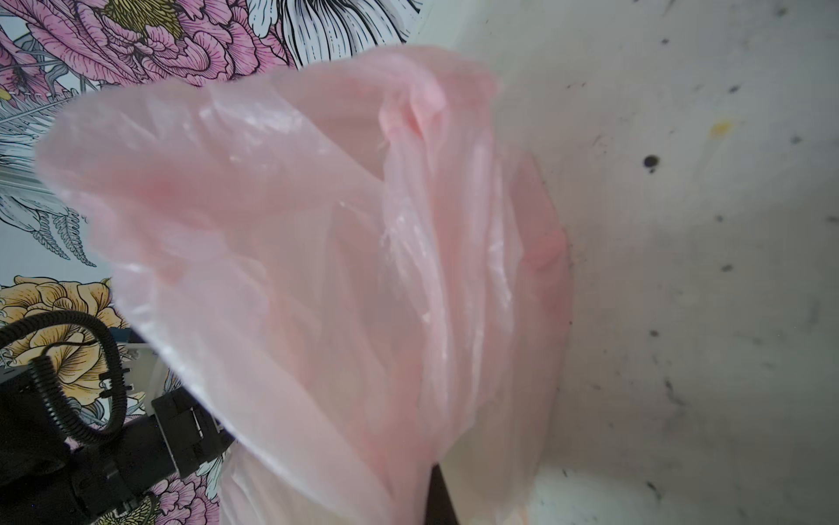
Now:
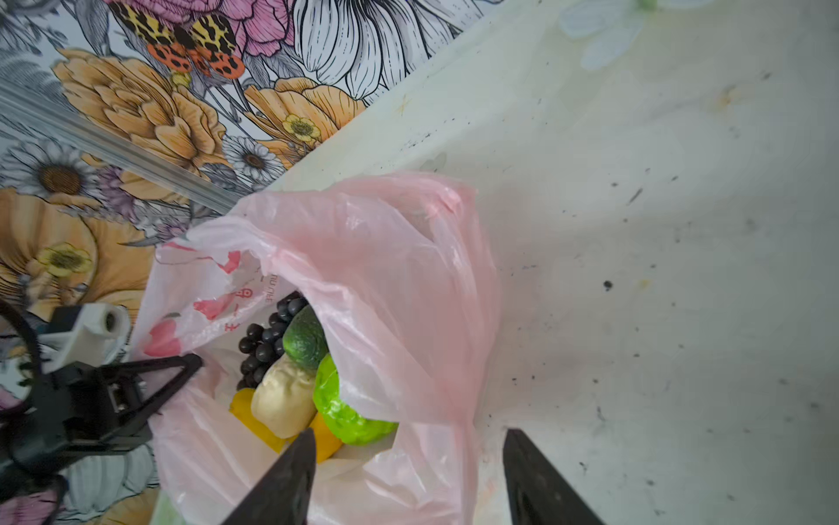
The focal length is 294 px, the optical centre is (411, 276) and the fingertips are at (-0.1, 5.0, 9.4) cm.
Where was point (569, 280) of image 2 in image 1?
[591, 180]
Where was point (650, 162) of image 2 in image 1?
out of view
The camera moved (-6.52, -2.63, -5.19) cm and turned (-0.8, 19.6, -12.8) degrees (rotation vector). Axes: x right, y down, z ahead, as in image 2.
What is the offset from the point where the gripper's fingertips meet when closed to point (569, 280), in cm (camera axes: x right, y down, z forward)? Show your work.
In image 1: (591, 180)
Lens distortion: small
Without the rotation = (591, 180) rotated by (0.8, -19.6, 12.8) degrees = (488, 215)
Disparity in x = 488 − 569 = -81 px
Pixels from centre = 488 − 411 = 77 px
Depth = (focal length × move right − pixels from centre × move ahead) ÷ disparity = (294 × (-6.52) − 77 × (-5.19)) ÷ (-81) = (-1916.88 − (-399.63)) ÷ (-81) = -1517.25 ÷ (-81) = 18.7 cm
Right of the camera = (x − centre x) × depth ÷ focal length = (569 − 411) × 18.7 ÷ 294 = 10.0 cm
Down from the camera = (y − centre y) × depth ÷ focal length = (280 − 276) × 18.7 ÷ 294 = 0.3 cm
Offset = (right, down, depth) − fingertips = (10.0, 0.3, 18.7) − (-0.1, 5.0, 9.4) = (10.1, -4.7, 9.3) cm
Is that point where the fingertips would close? no
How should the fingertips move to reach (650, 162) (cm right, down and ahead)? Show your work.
In image 1: out of view, so can't triangulate
Depth by eye ≈ 17.3 cm
Right of the camera ≈ 14.1 cm
Down from the camera ≈ -6.3 cm
Offset = (right, down, depth) − fingertips = (14.1, -6.3, 17.3) − (-0.1, 5.0, 9.4) = (14.2, -11.3, 7.9) cm
Is that point where the fingertips would close? no
